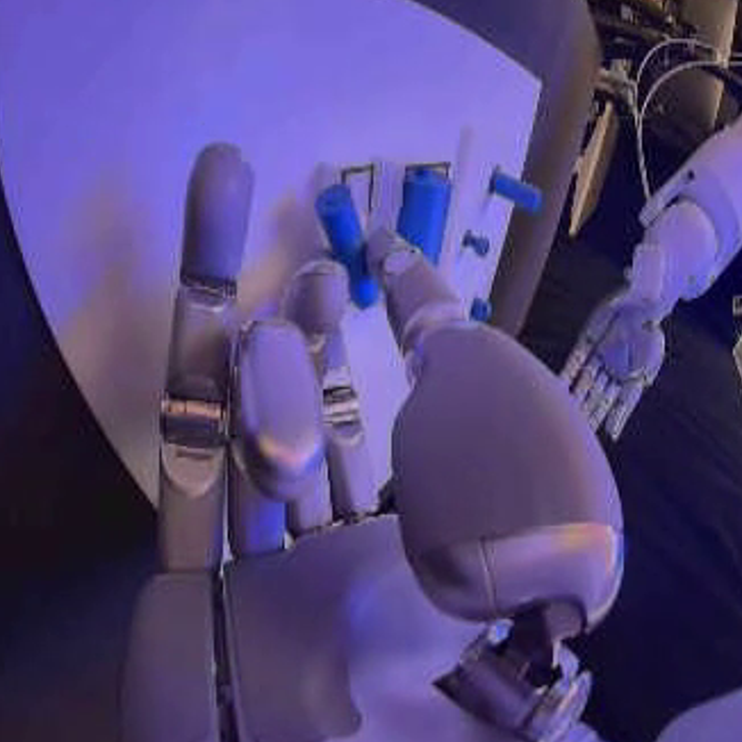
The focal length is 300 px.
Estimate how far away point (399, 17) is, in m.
0.113
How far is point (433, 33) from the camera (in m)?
0.131
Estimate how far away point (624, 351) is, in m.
0.302
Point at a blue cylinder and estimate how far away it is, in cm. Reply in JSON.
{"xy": [426, 194], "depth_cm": 14.1}
